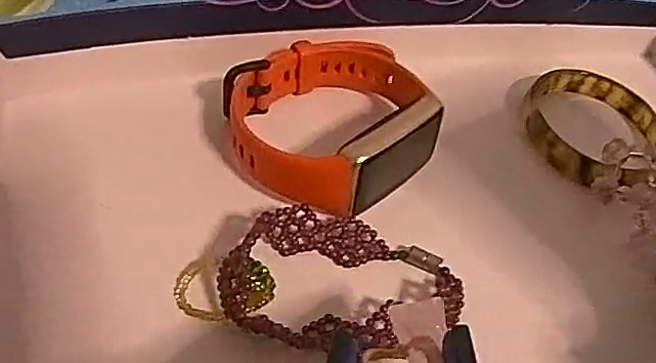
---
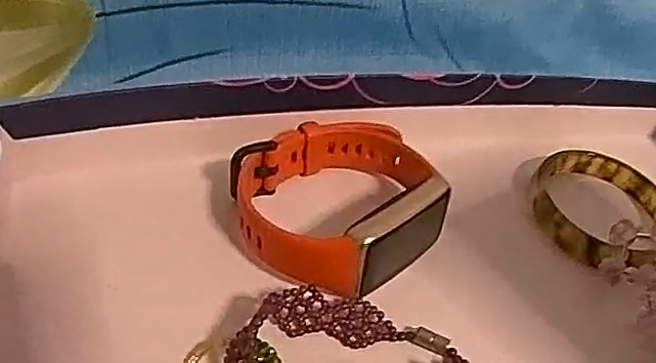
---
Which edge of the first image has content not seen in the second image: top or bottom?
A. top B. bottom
B

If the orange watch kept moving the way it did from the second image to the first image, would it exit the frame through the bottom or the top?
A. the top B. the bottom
A

